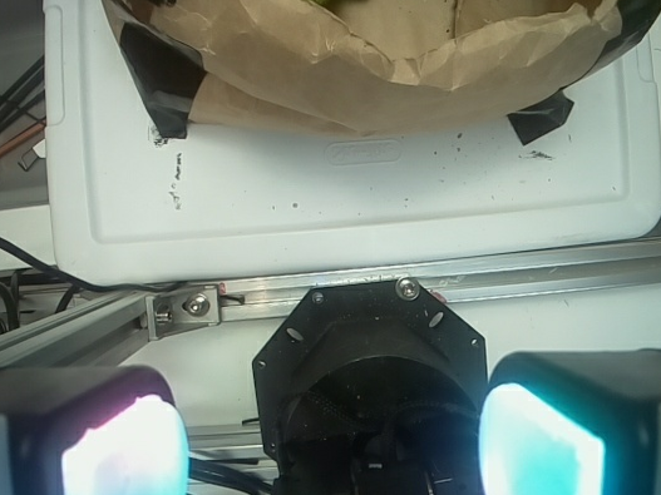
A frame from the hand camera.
Q: What's the range from the camera to the spot at (40,207)?
A: The camera is 30.4 centimeters from the spot at (40,207).
Q: Say which is more distant from the camera: the spot at (448,4) or the spot at (557,331).
A: Probably the spot at (557,331).
Q: What's the range from the camera to the spot at (240,349)?
A: 30.2 centimeters.
Q: Is the spot at (388,23) in front of the spot at (255,335), as seen from the camera? Yes or no?
A: Yes
